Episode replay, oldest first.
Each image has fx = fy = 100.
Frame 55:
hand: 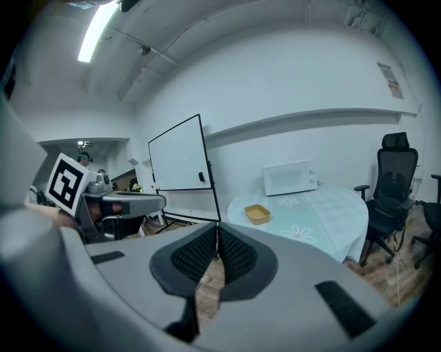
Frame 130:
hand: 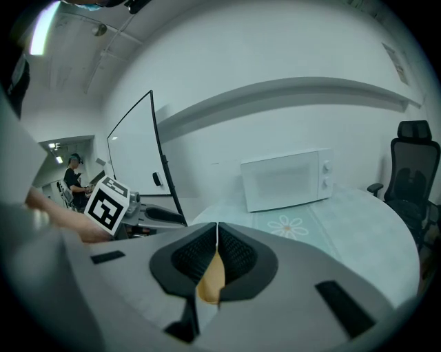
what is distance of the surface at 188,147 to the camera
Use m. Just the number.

0.96

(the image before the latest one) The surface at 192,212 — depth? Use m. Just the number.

1.77

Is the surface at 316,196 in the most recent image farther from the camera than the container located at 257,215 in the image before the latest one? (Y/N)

N

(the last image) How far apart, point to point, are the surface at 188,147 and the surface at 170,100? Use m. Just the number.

0.46

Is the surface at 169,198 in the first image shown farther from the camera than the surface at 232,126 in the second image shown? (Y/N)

Y

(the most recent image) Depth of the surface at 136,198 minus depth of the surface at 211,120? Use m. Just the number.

-0.64

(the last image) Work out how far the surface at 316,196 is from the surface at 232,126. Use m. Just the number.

0.73

